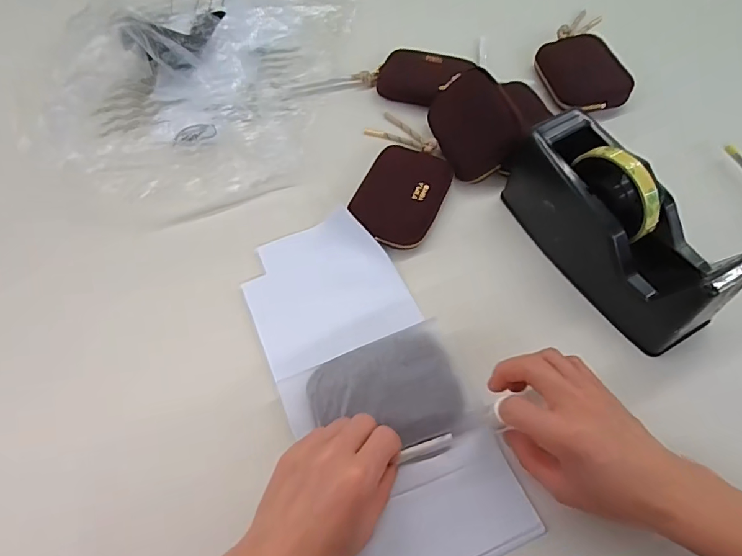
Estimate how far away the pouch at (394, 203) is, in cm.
46.1
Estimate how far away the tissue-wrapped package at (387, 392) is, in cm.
34.9
